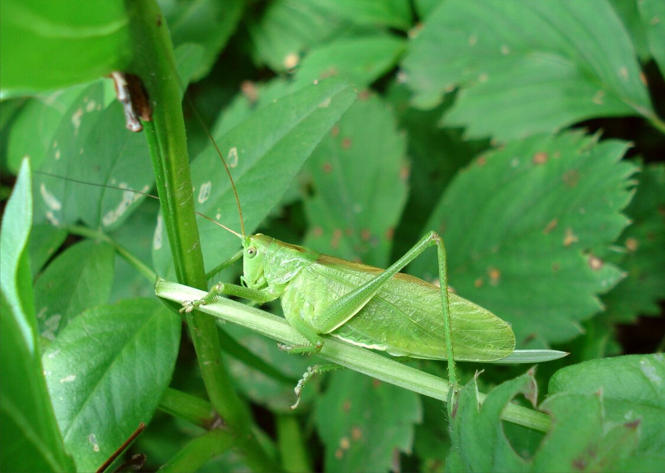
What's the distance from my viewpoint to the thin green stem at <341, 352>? I'd say 7.2 centimeters.
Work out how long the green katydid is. Probably 4.6 centimeters.
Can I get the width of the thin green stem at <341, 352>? Roughly 0.2 centimeters.
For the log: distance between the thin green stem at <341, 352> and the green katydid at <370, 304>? About 1.9 centimeters, straight-line.
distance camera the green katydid Approximately 9.0 centimeters.
